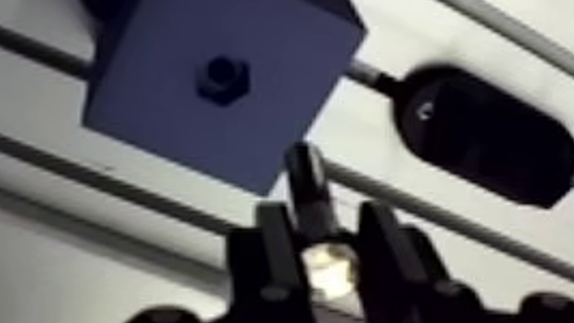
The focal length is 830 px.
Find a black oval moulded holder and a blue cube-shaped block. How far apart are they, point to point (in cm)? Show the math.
Black oval moulded holder: pixel (489, 134), depth ≈ 35.8 cm
Blue cube-shaped block: pixel (196, 1), depth ≈ 26.5 cm
Gap in the image plane ≈ 14.1 cm
Depth gap = 35.8 - 26.5 = 9.3 cm
Total distance = √(gap in the image plane² + depth gap²) = √(14.1² + 9.3²) = 16.9 cm
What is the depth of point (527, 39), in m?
0.356
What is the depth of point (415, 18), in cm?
34.3
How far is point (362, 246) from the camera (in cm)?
16.7
